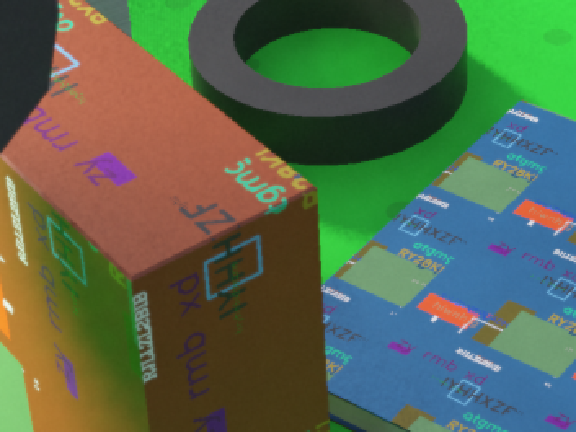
The camera depth at the book at [539, 304] is 29.4 in.
The distance of the book at [539, 304] from the surface at [501, 365] is about 1.3 in.
Looking through the camera, the surface at [252, 124] is about 32.8 in away.
In the real scene, the surface at [428, 87] and the surface at [110, 409] are separated by 11.8 in, point to point.
